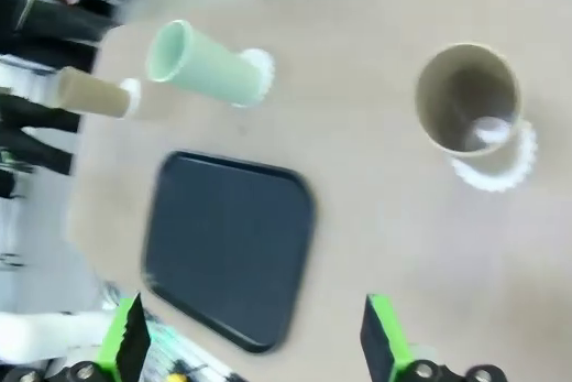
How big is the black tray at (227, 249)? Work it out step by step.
Physical size ≈ 26.3 cm
Edges: (207, 327), (245, 162)
Size in pixels = √((245 - 207)² + (327 - 162)²) = 169 px
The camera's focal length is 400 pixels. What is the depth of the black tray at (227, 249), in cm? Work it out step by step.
Distance = focal length · physical size / size in pixels = 400 · 26.3 / 169 = 62.2 cm
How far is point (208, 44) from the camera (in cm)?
49.3
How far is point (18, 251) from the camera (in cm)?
385.6
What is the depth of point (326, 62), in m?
0.518
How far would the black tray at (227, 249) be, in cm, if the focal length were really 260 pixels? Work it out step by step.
Distance = focal length · physical size / size in pixels = 260 · 26.3 / 169 = 40.5 cm
